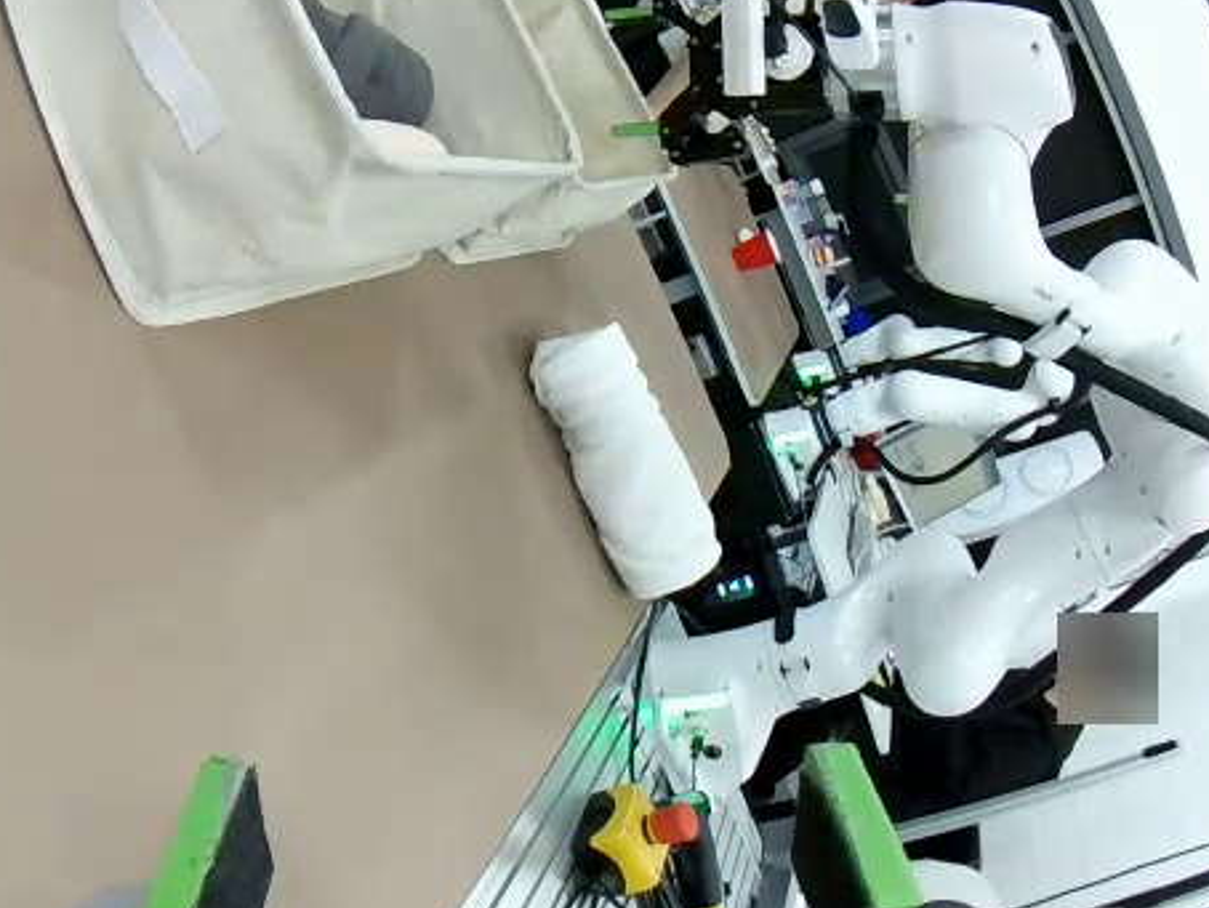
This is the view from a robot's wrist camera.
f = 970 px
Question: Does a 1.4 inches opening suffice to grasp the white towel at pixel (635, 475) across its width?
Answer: no

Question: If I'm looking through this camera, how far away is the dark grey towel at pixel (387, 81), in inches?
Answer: Around 20.6 inches.

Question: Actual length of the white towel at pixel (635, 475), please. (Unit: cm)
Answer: Best guess, 20.7 centimeters.

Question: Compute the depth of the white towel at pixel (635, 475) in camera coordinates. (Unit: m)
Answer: Looks like 0.713 meters.

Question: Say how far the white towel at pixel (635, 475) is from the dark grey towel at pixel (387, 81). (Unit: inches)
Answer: Around 13.2 inches, point to point.

